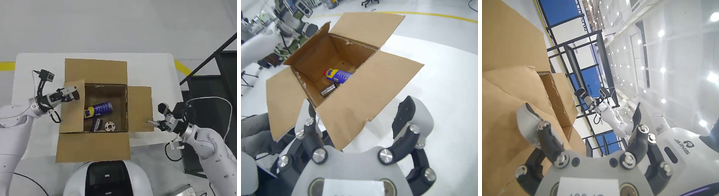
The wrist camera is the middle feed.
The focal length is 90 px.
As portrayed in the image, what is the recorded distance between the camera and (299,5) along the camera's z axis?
31.1cm

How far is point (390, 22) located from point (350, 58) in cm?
22.7

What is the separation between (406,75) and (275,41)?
513mm

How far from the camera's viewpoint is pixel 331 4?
339.4 centimetres

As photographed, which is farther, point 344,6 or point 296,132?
point 344,6

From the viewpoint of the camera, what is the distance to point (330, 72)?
42.6 cm

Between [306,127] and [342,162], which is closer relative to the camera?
[342,162]

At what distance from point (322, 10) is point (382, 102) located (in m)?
5.651

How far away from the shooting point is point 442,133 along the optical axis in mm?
231

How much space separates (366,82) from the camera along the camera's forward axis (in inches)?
7.87

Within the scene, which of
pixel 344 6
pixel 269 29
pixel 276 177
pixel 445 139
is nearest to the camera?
pixel 445 139

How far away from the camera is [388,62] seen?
7.93 inches

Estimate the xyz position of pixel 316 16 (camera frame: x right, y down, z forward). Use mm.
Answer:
(-1609, -3361, 3594)

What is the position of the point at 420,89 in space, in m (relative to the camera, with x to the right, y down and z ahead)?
(0.239, -0.022, 0.306)

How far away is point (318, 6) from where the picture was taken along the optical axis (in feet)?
15.295

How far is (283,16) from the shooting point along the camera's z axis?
0.268 m

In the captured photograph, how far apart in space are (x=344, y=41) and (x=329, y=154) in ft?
1.316

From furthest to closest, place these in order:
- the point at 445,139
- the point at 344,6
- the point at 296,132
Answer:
the point at 344,6
the point at 445,139
the point at 296,132

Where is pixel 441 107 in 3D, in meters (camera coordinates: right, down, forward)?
(0.274, 0.039, 0.259)

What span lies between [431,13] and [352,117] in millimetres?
2520

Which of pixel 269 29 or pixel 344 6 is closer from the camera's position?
pixel 269 29

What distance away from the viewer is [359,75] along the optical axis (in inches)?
8.60

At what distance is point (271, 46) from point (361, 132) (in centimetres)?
52.4
